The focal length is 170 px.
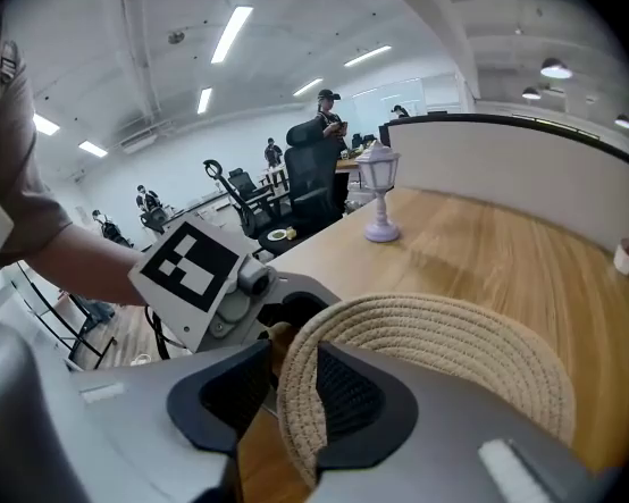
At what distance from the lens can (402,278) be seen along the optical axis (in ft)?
0.859

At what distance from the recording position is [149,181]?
11.171ft

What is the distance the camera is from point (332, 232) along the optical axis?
1.449ft

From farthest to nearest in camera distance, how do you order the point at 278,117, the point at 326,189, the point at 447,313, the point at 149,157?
the point at 278,117, the point at 149,157, the point at 326,189, the point at 447,313

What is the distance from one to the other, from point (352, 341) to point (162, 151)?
6090 millimetres

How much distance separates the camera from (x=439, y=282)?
9.33 inches

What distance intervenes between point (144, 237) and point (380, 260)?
20.025ft

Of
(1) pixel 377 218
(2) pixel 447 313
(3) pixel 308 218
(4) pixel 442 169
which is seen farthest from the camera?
(3) pixel 308 218

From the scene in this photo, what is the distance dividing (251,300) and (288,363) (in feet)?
0.204

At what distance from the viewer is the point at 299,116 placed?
16.798 ft

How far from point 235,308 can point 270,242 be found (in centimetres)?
112.1

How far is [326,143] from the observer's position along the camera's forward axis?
1104 millimetres

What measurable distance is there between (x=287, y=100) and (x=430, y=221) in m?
6.673

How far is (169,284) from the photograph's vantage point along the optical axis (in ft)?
0.275

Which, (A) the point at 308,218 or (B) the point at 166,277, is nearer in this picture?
(B) the point at 166,277

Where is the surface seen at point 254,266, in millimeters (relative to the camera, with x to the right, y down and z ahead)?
(-49, 12, 135)

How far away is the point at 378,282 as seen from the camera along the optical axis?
0.883ft

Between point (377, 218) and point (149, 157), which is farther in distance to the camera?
point (149, 157)

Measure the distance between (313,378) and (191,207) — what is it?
110.04 inches

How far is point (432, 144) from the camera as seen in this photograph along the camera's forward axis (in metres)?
0.475

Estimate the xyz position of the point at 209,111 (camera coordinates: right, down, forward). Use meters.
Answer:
(-2.898, -4.139, 3.653)

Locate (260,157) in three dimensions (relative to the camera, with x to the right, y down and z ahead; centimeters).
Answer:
(-165.8, -304.4, 495.9)

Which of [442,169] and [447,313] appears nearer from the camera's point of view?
[447,313]
